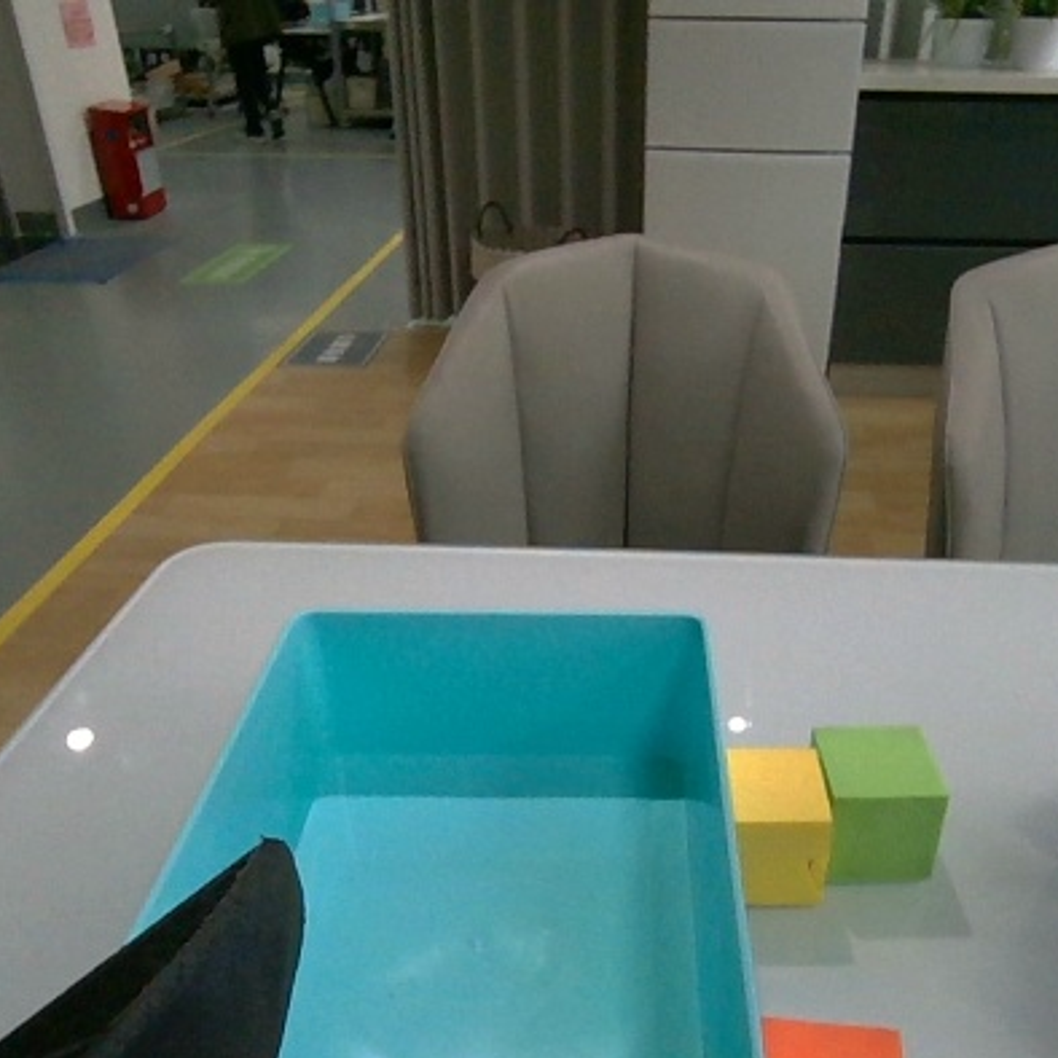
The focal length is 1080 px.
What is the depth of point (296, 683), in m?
0.601
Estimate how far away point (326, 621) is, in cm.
60.7
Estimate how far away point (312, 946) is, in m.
0.533
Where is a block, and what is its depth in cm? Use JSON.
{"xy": [887, 790], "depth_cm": 54.3}
